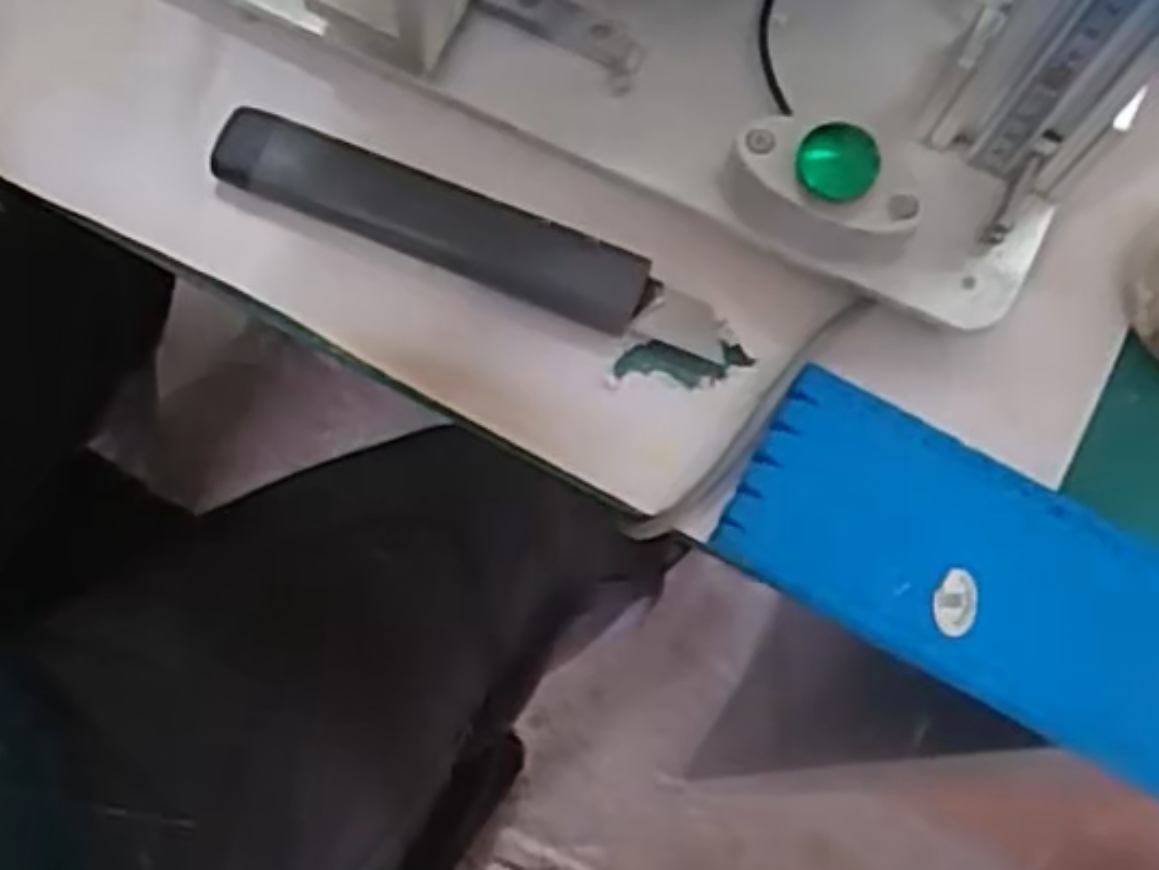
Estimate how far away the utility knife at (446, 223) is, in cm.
40.6
